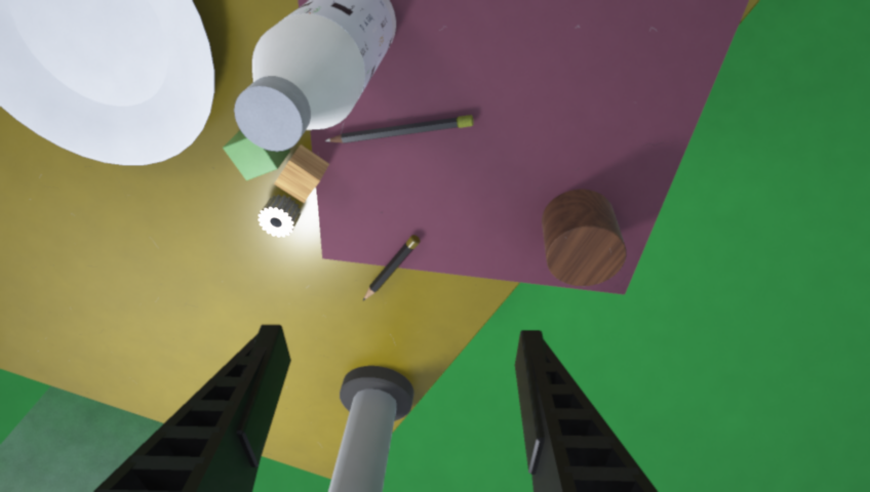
[request] In this wrist-cam shot, is the block @ (252, 157) right of the fingers? (yes/no)
[reply] No
[request] Left or right: which way must the jaws travel to line up with the gear? Tell me briefly.
[reply] left
[request] After a 10 cm push forward along its pointing axis, is the end effector still shy of the block @ (252, 157)? (yes/no)
[reply] Yes
